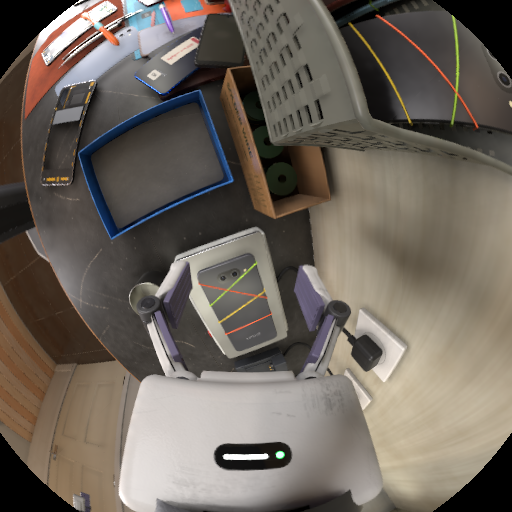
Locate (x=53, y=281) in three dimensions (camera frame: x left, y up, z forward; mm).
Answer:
(1459, -184, 768)

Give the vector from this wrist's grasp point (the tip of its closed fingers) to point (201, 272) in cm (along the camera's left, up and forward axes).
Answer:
(5.5, -0.1, 7.8)

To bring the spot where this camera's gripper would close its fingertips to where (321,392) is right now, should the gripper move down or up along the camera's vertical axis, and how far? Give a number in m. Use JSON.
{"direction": "down", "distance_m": 0.023}

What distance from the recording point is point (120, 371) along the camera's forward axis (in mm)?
1021

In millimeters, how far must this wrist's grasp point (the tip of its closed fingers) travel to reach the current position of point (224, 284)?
98

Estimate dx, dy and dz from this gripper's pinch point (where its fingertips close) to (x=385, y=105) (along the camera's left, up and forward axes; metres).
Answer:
(-0.080, 0.101, -0.074)

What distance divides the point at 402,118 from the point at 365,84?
1.16 inches

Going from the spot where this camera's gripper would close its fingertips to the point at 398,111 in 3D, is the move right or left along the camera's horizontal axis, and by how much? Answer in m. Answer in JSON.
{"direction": "right", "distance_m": 0.085}

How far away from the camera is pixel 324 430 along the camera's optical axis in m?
0.033

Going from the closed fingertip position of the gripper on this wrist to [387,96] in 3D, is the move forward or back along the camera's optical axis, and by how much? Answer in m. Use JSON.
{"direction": "back", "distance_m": 0.078}

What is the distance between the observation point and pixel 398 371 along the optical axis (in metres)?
0.151

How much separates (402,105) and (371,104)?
0.019m

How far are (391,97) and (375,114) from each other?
1.6cm

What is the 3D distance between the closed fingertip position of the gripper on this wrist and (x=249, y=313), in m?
0.134

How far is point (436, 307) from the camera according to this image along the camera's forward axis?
101 mm

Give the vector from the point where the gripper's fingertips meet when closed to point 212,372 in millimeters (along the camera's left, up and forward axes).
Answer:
(6, -21, -81)

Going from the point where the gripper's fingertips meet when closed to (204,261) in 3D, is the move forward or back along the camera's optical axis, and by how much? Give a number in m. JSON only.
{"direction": "forward", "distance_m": 0.083}

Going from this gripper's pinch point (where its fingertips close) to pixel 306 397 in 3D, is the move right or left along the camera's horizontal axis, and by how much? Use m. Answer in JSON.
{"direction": "right", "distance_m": 0.023}

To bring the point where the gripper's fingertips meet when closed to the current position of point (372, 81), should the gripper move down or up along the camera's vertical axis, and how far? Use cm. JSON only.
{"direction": "up", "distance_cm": 11.7}

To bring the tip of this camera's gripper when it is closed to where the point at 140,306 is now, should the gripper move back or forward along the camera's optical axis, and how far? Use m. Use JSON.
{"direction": "back", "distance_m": 0.050}
